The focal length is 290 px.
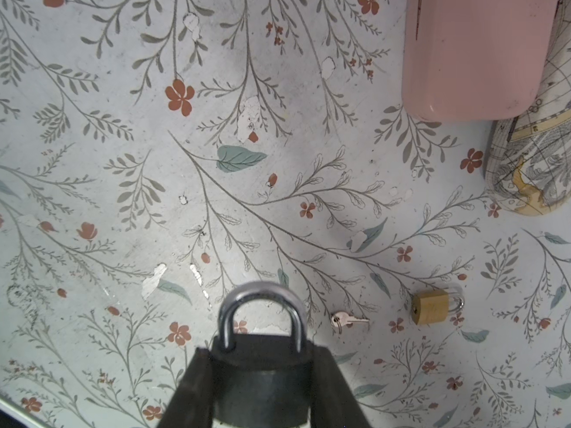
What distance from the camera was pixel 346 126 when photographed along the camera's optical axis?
0.196m

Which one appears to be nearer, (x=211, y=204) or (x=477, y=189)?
(x=211, y=204)

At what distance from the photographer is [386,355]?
26.8cm

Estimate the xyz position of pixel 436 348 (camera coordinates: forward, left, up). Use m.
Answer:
(0.276, -0.132, -0.111)

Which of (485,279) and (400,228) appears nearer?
(400,228)

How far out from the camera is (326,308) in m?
0.241

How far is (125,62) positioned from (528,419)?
18.47 inches

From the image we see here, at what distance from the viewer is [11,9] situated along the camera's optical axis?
0.142m

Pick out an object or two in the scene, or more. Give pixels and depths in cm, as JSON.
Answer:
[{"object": "black padlock", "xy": [259, 385], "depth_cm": 8.4}, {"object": "small brass padlock", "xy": [431, 307], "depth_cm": 24.6}, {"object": "small loose key", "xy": [346, 320], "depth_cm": 24.8}, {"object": "pink case", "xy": [477, 28], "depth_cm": 16.0}]

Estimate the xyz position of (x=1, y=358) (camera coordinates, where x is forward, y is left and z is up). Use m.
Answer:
(0.208, 0.211, -0.101)

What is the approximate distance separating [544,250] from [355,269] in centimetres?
16.2

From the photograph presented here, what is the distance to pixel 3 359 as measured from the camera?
0.682 ft

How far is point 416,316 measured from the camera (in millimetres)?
250

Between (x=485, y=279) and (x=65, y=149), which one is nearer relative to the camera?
(x=65, y=149)

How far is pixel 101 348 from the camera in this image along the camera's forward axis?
0.219m

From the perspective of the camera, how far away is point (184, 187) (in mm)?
190

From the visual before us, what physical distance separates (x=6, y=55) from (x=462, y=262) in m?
0.337

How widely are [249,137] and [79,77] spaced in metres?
0.104
